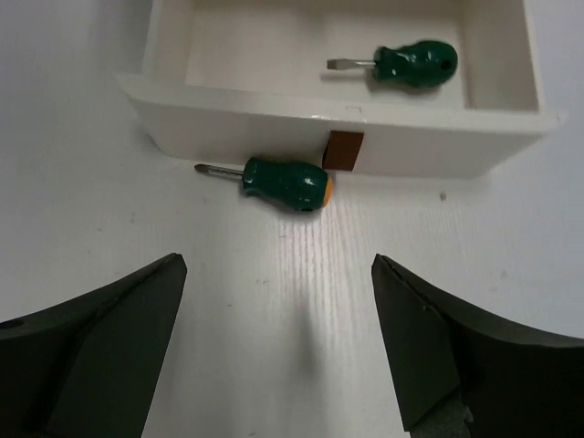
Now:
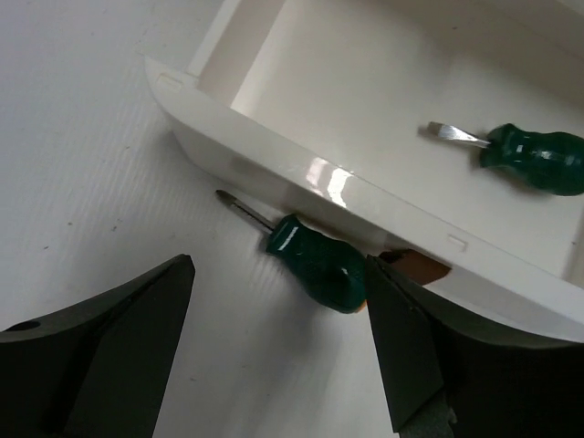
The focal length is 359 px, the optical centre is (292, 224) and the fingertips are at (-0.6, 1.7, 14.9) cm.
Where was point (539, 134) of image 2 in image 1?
[408, 46]
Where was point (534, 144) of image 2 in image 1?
[406, 54]
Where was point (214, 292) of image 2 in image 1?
[221, 239]
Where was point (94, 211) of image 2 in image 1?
[113, 214]
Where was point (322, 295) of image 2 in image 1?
[295, 201]
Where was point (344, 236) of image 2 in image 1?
[295, 156]
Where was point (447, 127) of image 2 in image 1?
[340, 60]
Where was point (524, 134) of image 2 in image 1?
[395, 51]
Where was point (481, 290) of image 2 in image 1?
[397, 148]
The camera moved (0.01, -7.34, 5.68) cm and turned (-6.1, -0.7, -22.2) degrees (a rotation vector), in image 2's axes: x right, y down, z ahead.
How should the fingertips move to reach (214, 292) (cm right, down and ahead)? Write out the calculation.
Match in image 1: (221, 239)
Lens distortion: small
Corrected for the turn = (221, 239) rotated by (6.1, 0.7, 22.2) degrees = (232, 174)
Parallax in y = 174 - 292 = -118 px
Pixels from centre = 174 - 224 = -50 px
Depth = (focal length · move down - pixels from centre · move ahead) / parallax = (359 · (-7.34) - (-50) · 5.68) / (-118) = (-2635.06 - (-284)) / (-118) = -2351.06 / (-118) = 19.9 cm
Right of the camera = (x - centre x) · depth / focal length = (214 - 292) · 19.9 / 359 = -4.3 cm
Down from the camera = (y - centre y) · depth / focal length = (292 - 224) · 19.9 / 359 = 3.8 cm
From the fingertips = (right, down, depth) - fingertips = (-4.3, 3.8, 19.9) - (-0.6, 1.7, 14.9) = (-3.7, 2.1, 5.0) cm
Between the fingers? no
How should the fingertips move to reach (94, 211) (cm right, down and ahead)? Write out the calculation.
Match in image 1: (113, 214)
Lens distortion: small
Corrected for the turn = (113, 214) rotated by (6.1, 0.7, 22.2) degrees = (140, 109)
Parallax in y = 109 - 211 = -102 px
Pixels from centre = 109 - 224 = -115 px
Depth = (focal length · move down - pixels from centre · move ahead) / parallax = (359 · (-7.34) - (-115) · 5.68) / (-102) = (-2635.06 - (-653.2)) / (-102) = -1981.86 / (-102) = 19.4 cm
Right of the camera = (x - centre x) · depth / focal length = (94 - 292) · 19.4 / 359 = -10.7 cm
Down from the camera = (y - centre y) · depth / focal length = (211 - 224) · 19.4 / 359 = -0.7 cm
From the fingertips = (right, down, depth) - fingertips = (-10.7, -0.7, 19.4) - (-0.6, 1.7, 14.9) = (-10.1, -2.4, 4.5) cm
Between the fingers? no
